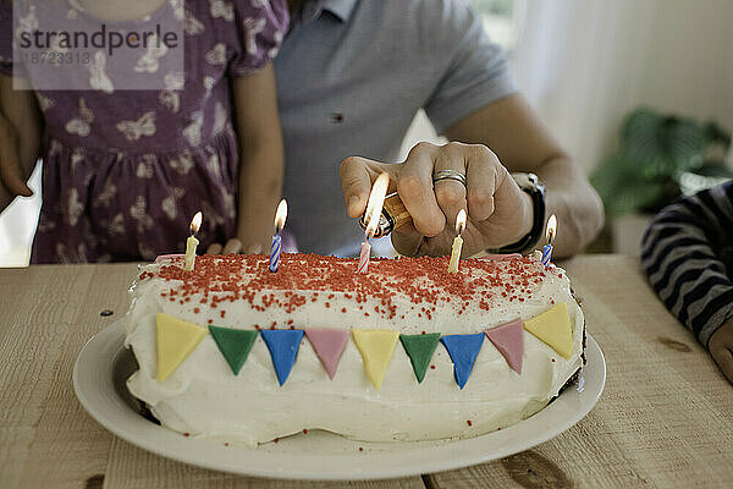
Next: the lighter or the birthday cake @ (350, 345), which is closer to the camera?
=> the birthday cake
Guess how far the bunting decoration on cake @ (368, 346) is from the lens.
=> around 63.2 centimeters
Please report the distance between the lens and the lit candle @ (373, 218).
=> around 67.5 centimeters
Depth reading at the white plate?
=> around 62.9 centimeters
